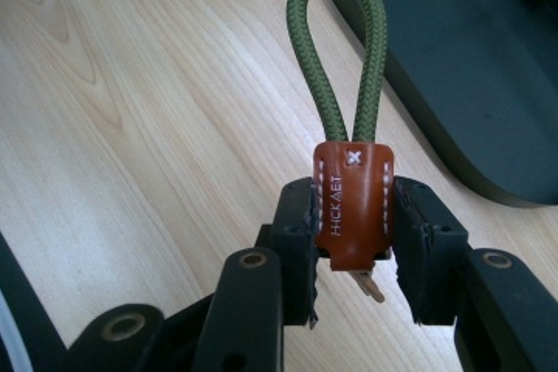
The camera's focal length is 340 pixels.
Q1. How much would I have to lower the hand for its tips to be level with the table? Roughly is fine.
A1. 124 mm

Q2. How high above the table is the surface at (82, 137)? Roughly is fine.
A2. 0 mm

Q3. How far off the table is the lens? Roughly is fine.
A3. 235 mm

